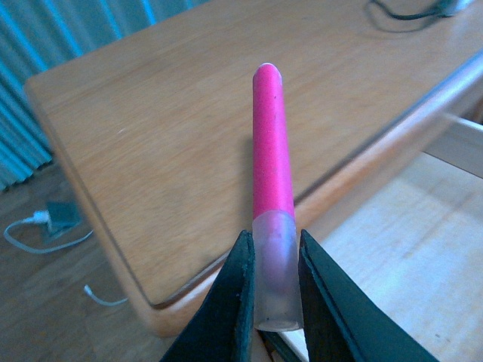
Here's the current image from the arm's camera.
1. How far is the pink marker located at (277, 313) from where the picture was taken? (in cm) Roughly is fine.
~9 cm
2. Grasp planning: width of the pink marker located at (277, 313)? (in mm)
~15 mm
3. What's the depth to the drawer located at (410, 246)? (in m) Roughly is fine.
~0.34 m
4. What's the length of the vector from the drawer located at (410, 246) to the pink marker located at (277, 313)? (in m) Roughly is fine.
~0.32 m
